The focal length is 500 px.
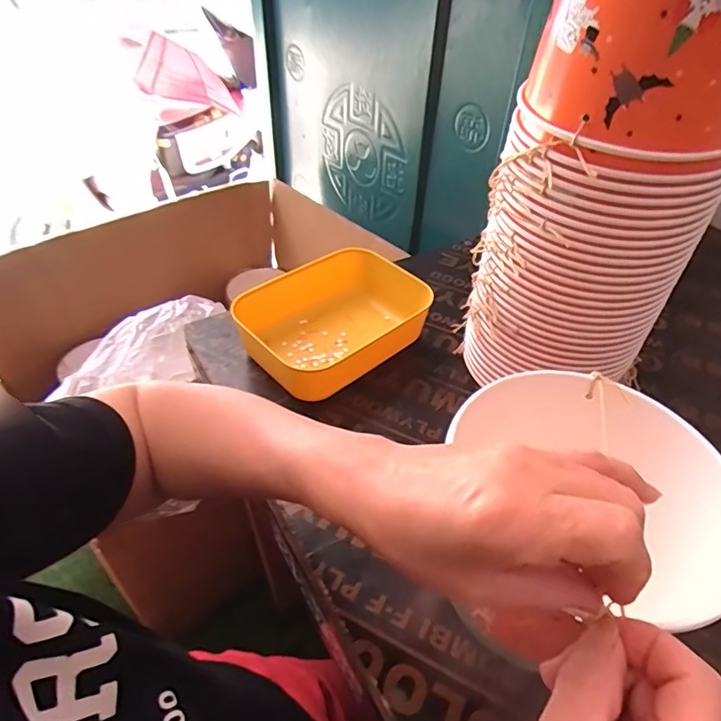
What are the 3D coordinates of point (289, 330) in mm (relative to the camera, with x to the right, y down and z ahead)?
(-80, -34, 568)

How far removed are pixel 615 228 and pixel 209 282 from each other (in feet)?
3.388

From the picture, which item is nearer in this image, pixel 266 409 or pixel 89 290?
pixel 266 409

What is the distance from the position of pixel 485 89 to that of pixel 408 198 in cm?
25.5

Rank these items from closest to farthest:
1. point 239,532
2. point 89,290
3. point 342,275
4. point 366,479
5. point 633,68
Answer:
point 366,479 → point 633,68 → point 342,275 → point 239,532 → point 89,290

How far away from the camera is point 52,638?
0.228 metres

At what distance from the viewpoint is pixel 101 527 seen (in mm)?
325

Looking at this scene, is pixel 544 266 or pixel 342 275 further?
pixel 342 275

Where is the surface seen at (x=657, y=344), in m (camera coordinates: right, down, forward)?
(0.338, -0.019, 0.569)

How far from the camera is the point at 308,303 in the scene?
22.87 inches

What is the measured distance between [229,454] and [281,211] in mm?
1089

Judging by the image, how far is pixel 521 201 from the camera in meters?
0.388

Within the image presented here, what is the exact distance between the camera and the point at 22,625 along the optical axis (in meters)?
0.220

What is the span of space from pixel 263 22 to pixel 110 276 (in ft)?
2.069

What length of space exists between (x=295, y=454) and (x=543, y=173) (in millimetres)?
266

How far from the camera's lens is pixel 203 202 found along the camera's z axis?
110.9cm

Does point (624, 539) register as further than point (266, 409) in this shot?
No

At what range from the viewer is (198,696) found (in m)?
0.271

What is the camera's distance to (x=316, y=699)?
51.7 cm

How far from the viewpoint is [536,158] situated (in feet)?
1.176

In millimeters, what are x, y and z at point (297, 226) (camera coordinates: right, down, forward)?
(-164, -350, 1306)

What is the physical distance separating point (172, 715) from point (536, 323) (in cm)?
37.8

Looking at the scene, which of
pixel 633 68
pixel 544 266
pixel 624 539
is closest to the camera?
pixel 624 539
